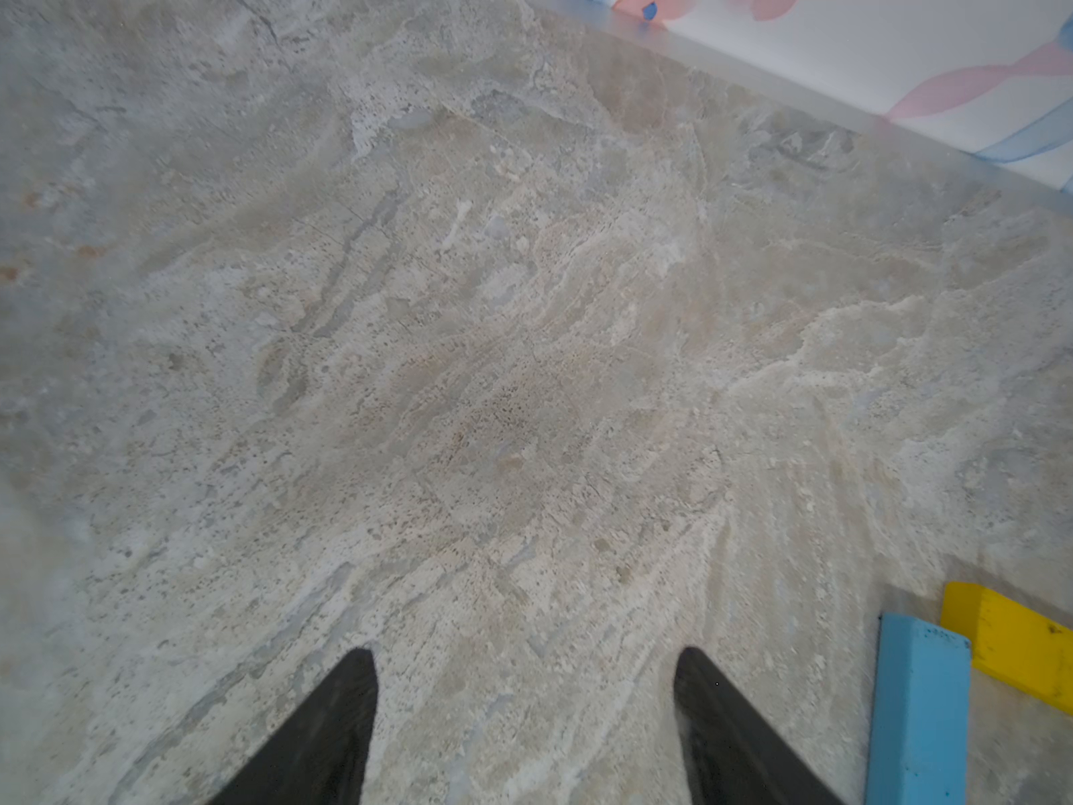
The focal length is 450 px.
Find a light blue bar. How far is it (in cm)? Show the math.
Pixel: (922, 666)
Edges: (873, 708), (967, 714)
Apparent span = √((967 - 873)² + (714 - 708)²) = 94 px
Actual span ≈ 3.6 cm
Depth = focal length × actual span / apparent span = 450 × 3.6 / 94 = 17.2 cm
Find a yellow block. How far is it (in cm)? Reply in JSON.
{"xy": [1029, 652], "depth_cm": 18.9}
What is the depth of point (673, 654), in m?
0.176
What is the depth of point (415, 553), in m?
0.167
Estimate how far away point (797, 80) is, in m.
0.263
